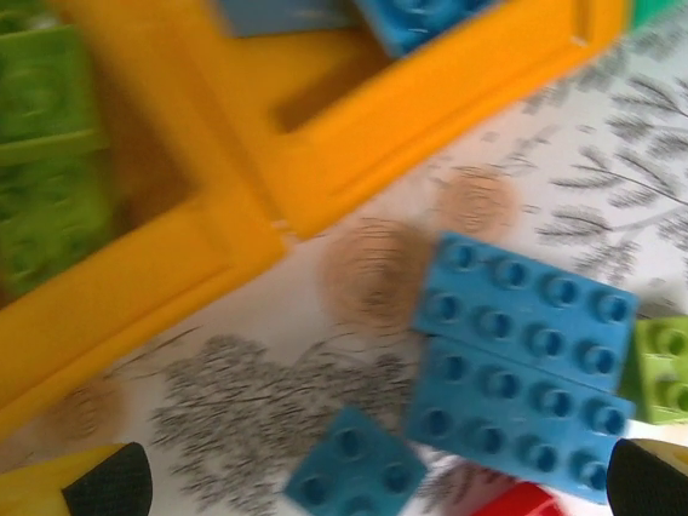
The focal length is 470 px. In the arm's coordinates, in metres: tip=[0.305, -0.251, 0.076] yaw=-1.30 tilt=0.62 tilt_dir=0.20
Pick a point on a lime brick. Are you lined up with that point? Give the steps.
Lime brick: at (683, 374)
Spot straight below the gripper: (370, 436)
Offset right in the image ~ 0.095 m
Offset up in the image ~ 0.015 m
Image right, in the arm's axes = (cos(yaw), sin(yaw)) = (cos(-1.30), sin(-1.30)) = (0.267, -0.964)
Image up, in the arm's axes = (-sin(yaw), cos(yaw)) = (0.964, 0.267)
Move = offset right * image right + offset up * image up = 0.095 * (0.267, -0.964) + 0.015 * (0.964, 0.267) = (0.040, -0.088) m
Goal = tip + move = (0.305, -0.251) + (0.040, -0.088) = (0.345, -0.339) m
Distance to move = sqrt(0.040**2 + (-0.088)**2) = 0.097 m
Lined up (within 0.02 m)? 0.097 >= 0.02, so no
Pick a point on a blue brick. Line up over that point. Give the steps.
Blue brick: at (360, 475)
Spot straight below the gripper: (370, 436)
Offset right in the image ~ -0.003 m
Offset up in the image ~ -0.011 m
Image right, in the arm's axes = (cos(yaw), sin(yaw)) = (cos(-1.30), sin(-1.30)) = (0.267, -0.964)
Image up, in the arm's axes = (-sin(yaw), cos(yaw)) = (0.964, 0.267)
Move = offset right * image right + offset up * image up = -0.003 * (0.267, -0.964) + (-0.011) * (0.964, 0.267) = (-0.011, 0.000) m
Goal = tip + move = (0.305, -0.251) + (-0.011, 0.000) = (0.294, -0.251) m
Distance to move = sqrt((-0.011)**2 + 0.000**2) = 0.011 m
Lined up before the move (within 0.02 m)? 0.011 < 0.02, so yes
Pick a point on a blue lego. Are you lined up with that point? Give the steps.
Blue lego: at (525, 423)
Spot straight below the gripper: (370, 436)
Offset right in the image ~ 0.044 m
Offset up in the image ~ 0.003 m
Image right, in the arm's axes = (cos(yaw), sin(yaw)) = (cos(-1.30), sin(-1.30)) = (0.267, -0.964)
Image up, in the arm's axes = (-sin(yaw), cos(yaw)) = (0.964, 0.267)
Move = offset right * image right + offset up * image up = 0.044 * (0.267, -0.964) + 0.003 * (0.964, 0.267) = (0.015, -0.042) m
Goal = tip + move = (0.305, -0.251) + (0.015, -0.042) = (0.320, -0.293) m
Distance to move = sqrt(0.015**2 + (-0.042)**2) = 0.045 m
Lined up (within 0.02 m)? 0.045 >= 0.02, so no
